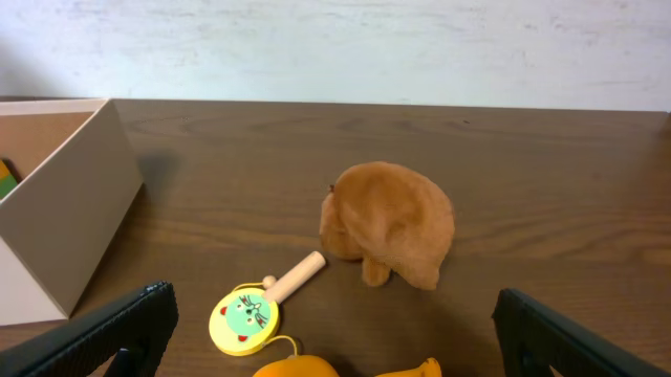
Mirror this picture across its vertical midline: is the square white cardboard box near (66, 148) now right or left of centre? right
Would cropping away the right half of this picture keep the square white cardboard box near (66, 148) in view? yes
